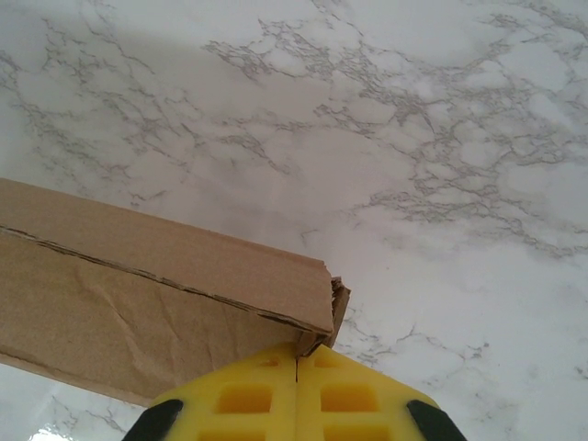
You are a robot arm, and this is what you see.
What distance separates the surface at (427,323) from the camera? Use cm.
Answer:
~26.6 cm
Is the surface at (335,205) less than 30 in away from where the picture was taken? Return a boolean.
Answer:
true
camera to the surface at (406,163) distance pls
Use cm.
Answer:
~29.3 cm
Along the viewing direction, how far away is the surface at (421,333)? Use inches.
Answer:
~10.4 in
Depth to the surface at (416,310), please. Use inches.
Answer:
~10.6 in
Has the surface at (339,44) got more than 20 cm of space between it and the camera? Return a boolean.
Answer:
true
